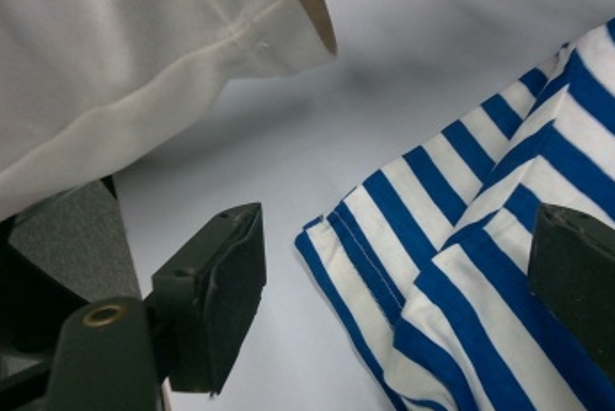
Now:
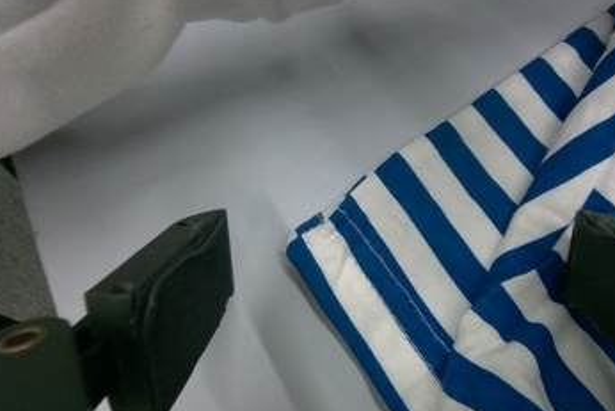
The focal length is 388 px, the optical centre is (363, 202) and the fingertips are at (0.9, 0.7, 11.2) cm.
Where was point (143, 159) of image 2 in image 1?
[200, 176]
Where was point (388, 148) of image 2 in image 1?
[373, 167]
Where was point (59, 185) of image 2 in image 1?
[144, 196]
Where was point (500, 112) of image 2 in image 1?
[462, 137]
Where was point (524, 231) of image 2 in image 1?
[465, 220]
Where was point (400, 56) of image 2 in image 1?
[389, 95]
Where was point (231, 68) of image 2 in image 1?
[264, 108]
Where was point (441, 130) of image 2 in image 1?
[415, 153]
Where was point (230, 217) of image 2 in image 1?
[263, 211]
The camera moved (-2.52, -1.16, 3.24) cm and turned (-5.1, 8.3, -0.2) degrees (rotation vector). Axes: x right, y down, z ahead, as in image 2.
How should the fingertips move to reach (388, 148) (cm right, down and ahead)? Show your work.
In image 1: (373, 167)
Lens distortion: small
With the camera's turn undone = (373, 167) rotated by (5.1, -8.3, 0.2) degrees = (316, 131)
Disparity in x = 316 − 388 = -72 px
Pixels from centre = 316 − 363 = -47 px
Depth = (focal length × move right − pixels from centre × move ahead) ÷ disparity = (388 × (-2.52) − (-47) × 3.24) ÷ (-72) = (-977.76 − (-152.28)) ÷ (-72) = -825.48 ÷ (-72) = 11.5 cm
Right of the camera = (x − centre x) × depth ÷ focal length = (388 − 363) × 11.5 ÷ 388 = 0.7 cm
Down from the camera = (y − centre y) × depth ÷ focal length = (148 − 202) × 11.5 ÷ 388 = -1.6 cm
From the fingertips = (right, down, depth) − fingertips = (0.7, -1.6, 11.5) − (0.9, 0.7, 11.2) = (-0.2, -2.3, 0.3) cm
Would closing now pinch that exact spot? no
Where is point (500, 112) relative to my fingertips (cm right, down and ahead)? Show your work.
In image 1: (462, 137)
Lens distortion: small
With the camera's turn undone = (462, 137) rotated by (5.1, -8.3, 0.2) degrees = (405, 103)
Disparity in x = 405 − 500 = -95 px
Pixels from centre = 405 − 363 = 42 px
Depth = (focal length × move right − pixels from centre × move ahead) ÷ disparity = (388 × (-2.52) − 42 × 3.24) ÷ (-95) = (-977.76 − 136.08) ÷ (-95) = -1113.84 ÷ (-95) = 11.7 cm
Right of the camera = (x − centre x) × depth ÷ focal length = (500 − 363) × 11.7 ÷ 388 = 4.1 cm
Down from the camera = (y − centre y) × depth ÷ focal length = (112 − 202) × 11.7 ÷ 388 = -2.7 cm
From the fingertips = (right, down, depth) − fingertips = (4.1, -2.7, 11.7) − (0.9, 0.7, 11.2) = (3.2, -3.4, 0.5) cm
Would closing now pinch that exact spot? no
